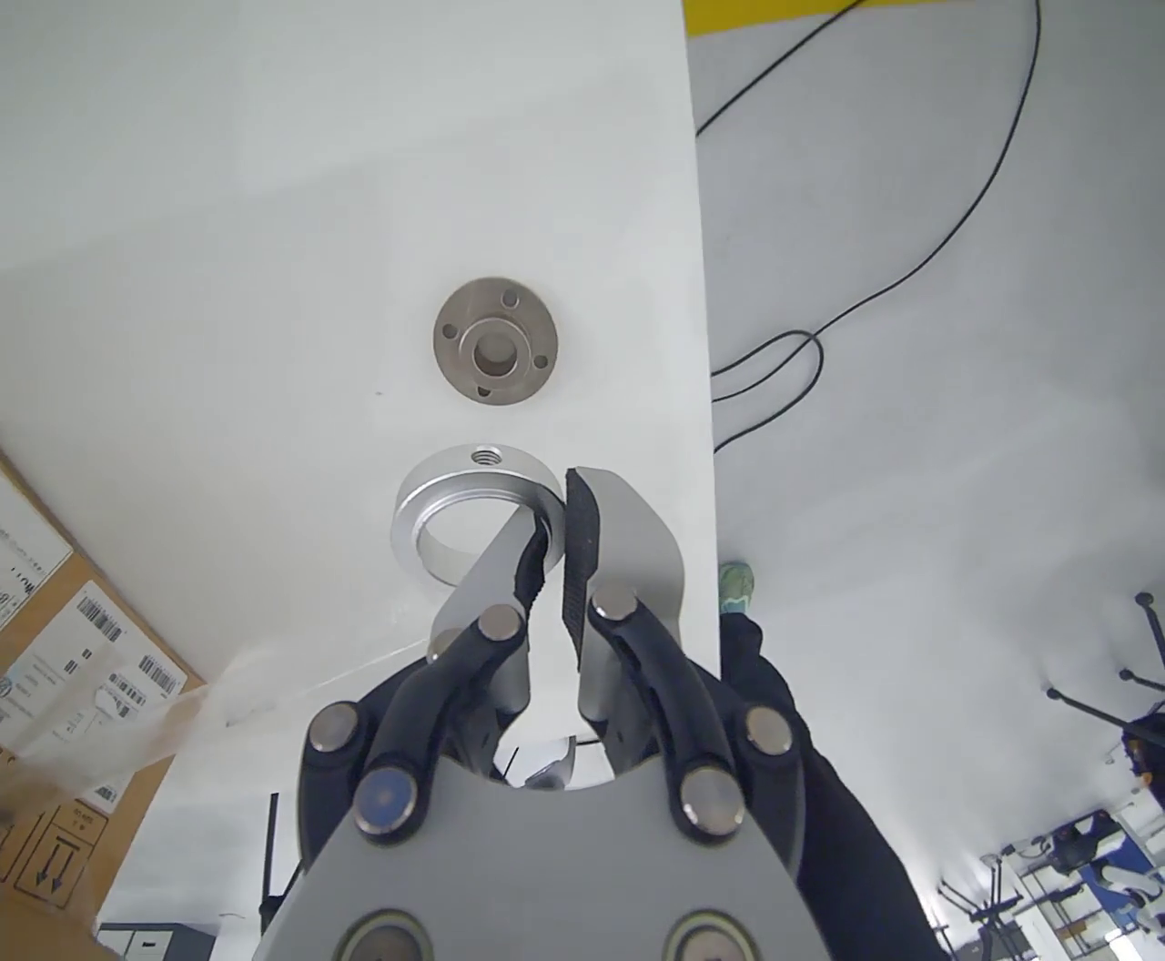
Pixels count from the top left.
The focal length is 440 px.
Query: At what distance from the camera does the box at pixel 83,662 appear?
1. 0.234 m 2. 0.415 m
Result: 1. 0.234 m
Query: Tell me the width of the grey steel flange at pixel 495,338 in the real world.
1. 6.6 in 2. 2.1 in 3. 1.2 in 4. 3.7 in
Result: 2. 2.1 in
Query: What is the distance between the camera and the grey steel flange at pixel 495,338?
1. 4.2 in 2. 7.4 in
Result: 2. 7.4 in
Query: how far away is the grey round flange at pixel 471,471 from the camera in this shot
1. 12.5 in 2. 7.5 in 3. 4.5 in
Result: 3. 4.5 in
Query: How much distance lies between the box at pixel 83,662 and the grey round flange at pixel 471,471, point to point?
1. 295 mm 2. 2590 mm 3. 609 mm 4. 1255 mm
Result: 1. 295 mm
